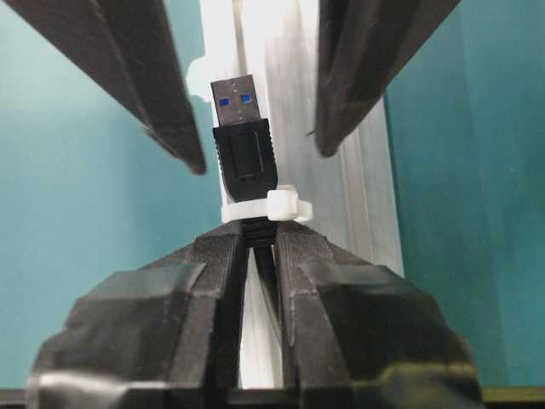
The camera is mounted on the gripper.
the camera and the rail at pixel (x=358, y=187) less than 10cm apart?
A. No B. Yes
A.
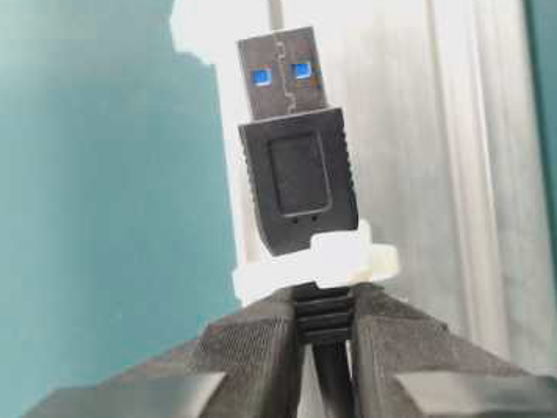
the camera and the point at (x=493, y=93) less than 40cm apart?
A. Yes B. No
A.
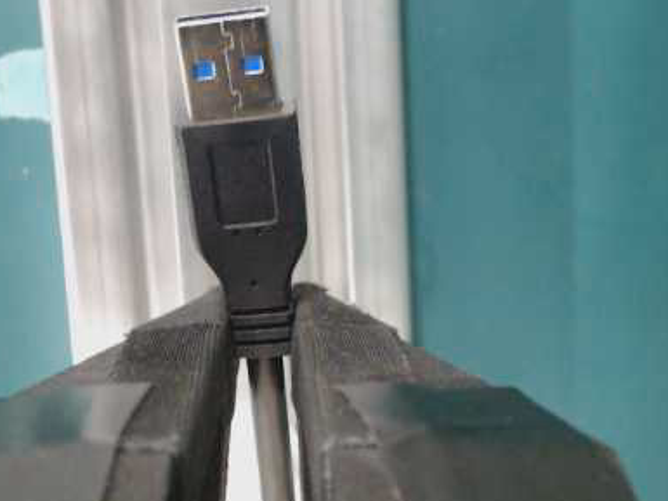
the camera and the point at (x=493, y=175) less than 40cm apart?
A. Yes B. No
A.
